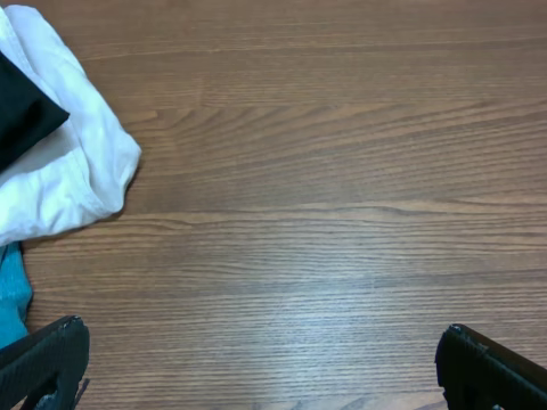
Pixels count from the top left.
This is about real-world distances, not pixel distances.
### Tell me how far it is between pixel (515, 152) and pixel (127, 387).
~422 millimeters.

### In three-dimensional space, how far apart are pixel (105, 292) and pixel (386, 144)?
~300 millimeters.

### please estimate depth for pixel (326, 88)
~415 millimeters.

### Between pixel (179, 304) and pixel (222, 48), what's the distance?
~302 millimeters.

### Can you tell how far pixel (386, 144) is from the camera?
~383 millimeters.

### Estimate the distance from the camera to pixel (127, 387).
~272 millimeters.

### Ranking pixel (515, 152) and pixel (179, 304) by distance from the camera, which comes out farther?
Pixel (515, 152).

### Quick one: pixel (105, 292) or pixel (222, 48), which is farther out from the camera?
Pixel (222, 48).

